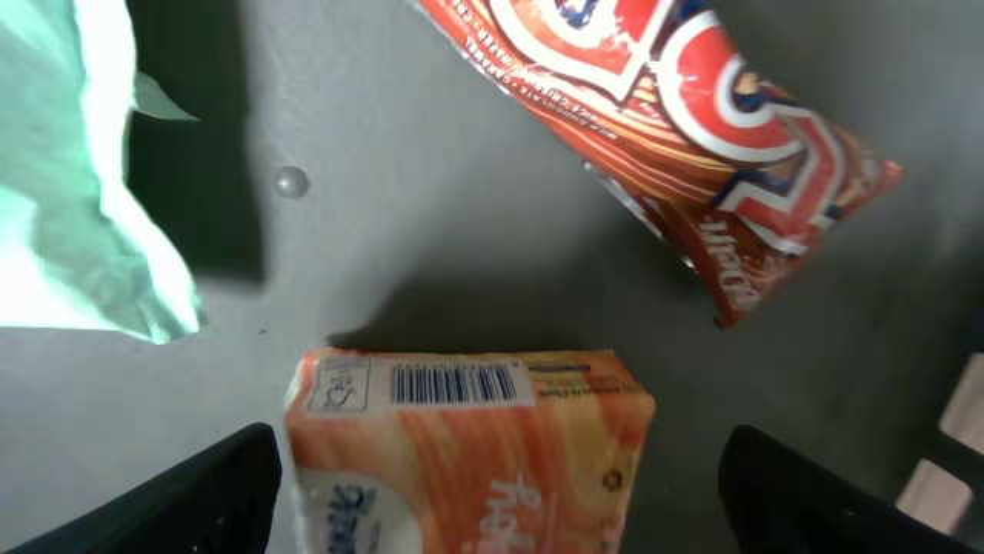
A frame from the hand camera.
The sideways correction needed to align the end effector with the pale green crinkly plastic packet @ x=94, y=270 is 0.062 m left.
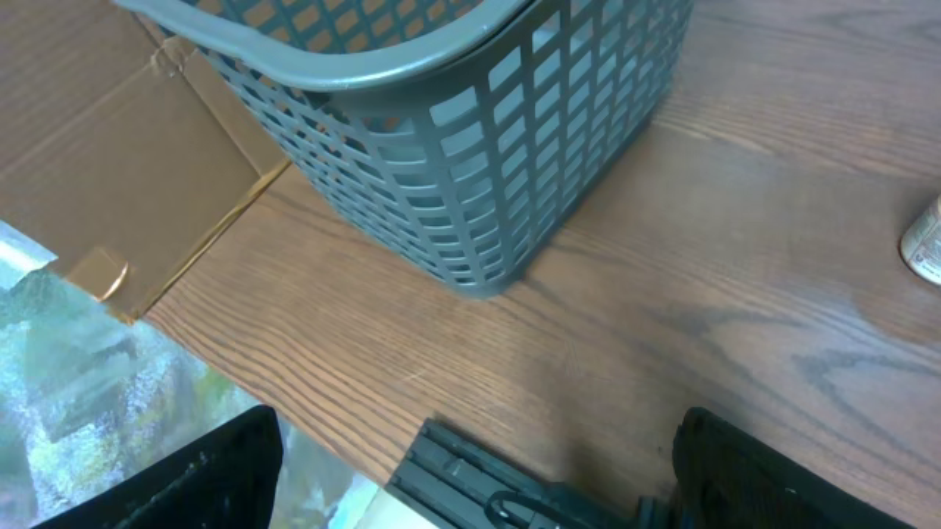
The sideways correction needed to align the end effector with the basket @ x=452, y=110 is 0.010 m left.
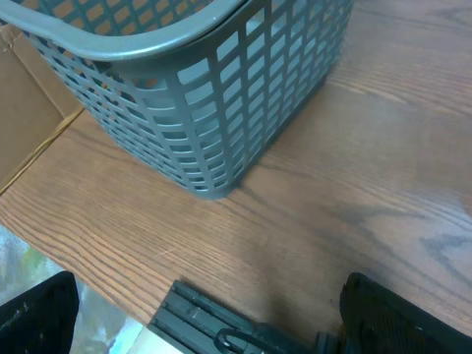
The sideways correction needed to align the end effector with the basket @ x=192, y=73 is 0.010 m left.
